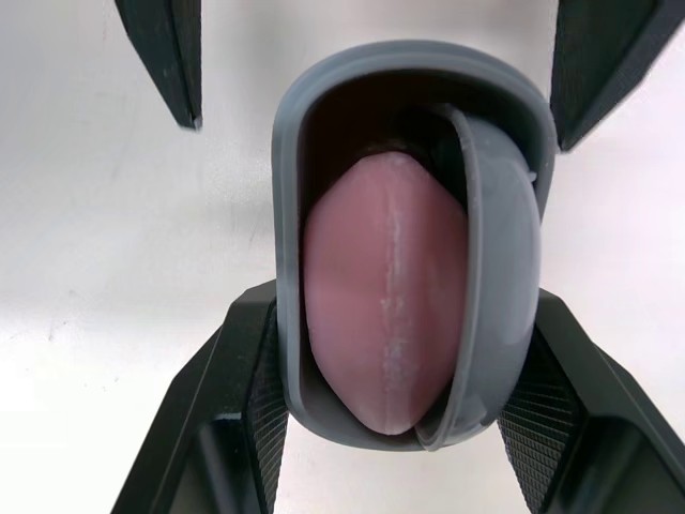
(1) In this picture, how far from the camera is the point at column 551, row 435? In cm, please.
Solution: That's 6.2 centimetres.
(2) So how far away from us is the point at column 543, row 348 in this picture? In cm, please.
Solution: About 6.4 centimetres from the camera.
(3) Depth estimate for the point at column 334, row 439, please. In cm, please.
Solution: I'd estimate 7.3 centimetres.
(4) the point at column 81, row 205 vs the point at column 341, row 342, which is further away
Solution: The point at column 81, row 205 is the farther one.
